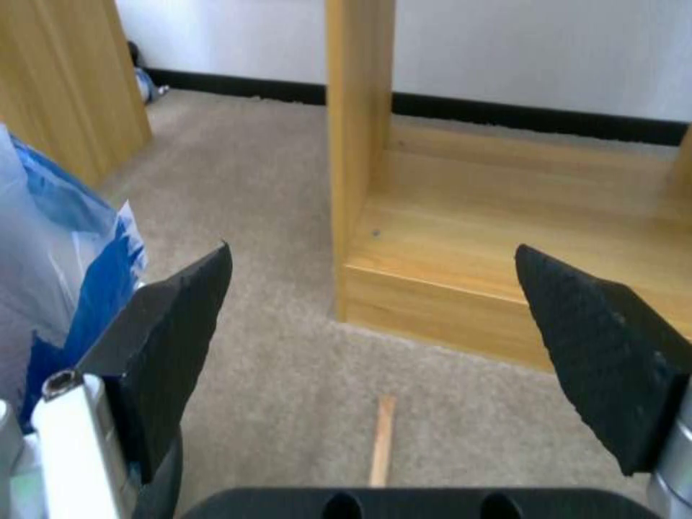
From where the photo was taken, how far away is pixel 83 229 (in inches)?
8.27

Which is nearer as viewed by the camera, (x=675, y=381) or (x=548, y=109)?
(x=675, y=381)

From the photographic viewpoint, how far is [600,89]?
2.889ft

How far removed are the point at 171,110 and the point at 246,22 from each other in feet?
1.03

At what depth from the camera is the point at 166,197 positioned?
0.80 meters

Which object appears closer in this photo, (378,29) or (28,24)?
(378,29)

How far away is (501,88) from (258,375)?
839 millimetres

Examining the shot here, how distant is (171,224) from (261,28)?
56.6 cm

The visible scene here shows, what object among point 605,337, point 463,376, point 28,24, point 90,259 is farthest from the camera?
point 28,24

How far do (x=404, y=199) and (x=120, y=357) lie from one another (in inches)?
21.83

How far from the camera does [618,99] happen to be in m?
0.88

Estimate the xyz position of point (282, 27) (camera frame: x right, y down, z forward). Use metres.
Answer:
(-0.191, -0.513, 1.027)

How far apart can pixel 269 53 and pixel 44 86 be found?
56.6cm

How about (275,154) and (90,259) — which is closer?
(90,259)

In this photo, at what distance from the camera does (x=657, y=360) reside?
0.07 meters

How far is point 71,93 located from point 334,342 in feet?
2.39

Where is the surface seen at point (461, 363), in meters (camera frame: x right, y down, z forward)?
(0.166, 0.114, 0.508)

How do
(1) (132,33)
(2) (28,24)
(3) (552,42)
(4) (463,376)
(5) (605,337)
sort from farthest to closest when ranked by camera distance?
(1) (132,33) > (3) (552,42) > (2) (28,24) > (4) (463,376) > (5) (605,337)

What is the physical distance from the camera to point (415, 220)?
0.56 meters

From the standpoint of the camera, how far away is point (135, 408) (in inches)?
2.78

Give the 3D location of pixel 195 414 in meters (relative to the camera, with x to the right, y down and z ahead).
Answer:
(-0.207, 0.158, 0.476)

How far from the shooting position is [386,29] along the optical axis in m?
0.60

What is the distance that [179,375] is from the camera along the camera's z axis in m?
0.09
